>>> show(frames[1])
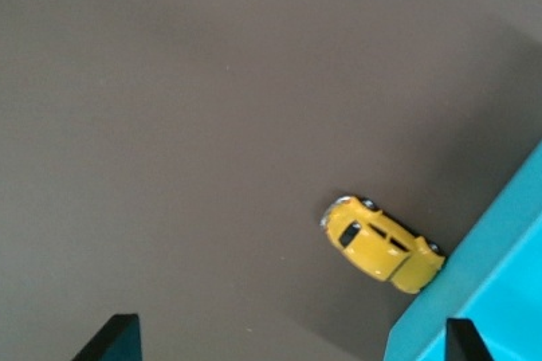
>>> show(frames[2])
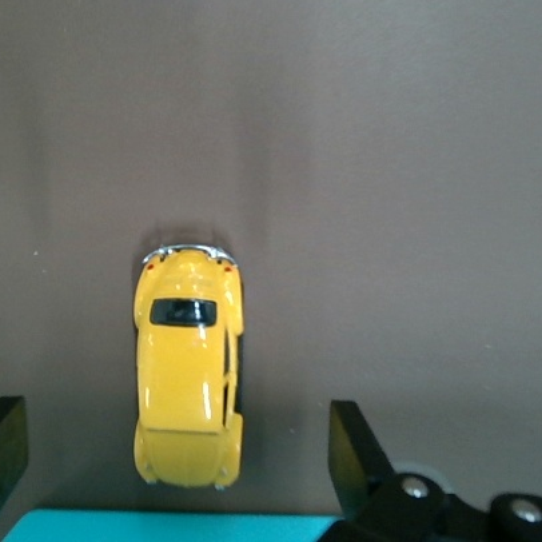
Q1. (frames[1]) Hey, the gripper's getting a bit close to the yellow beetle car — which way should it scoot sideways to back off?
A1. Left

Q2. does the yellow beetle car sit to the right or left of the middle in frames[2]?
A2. Left

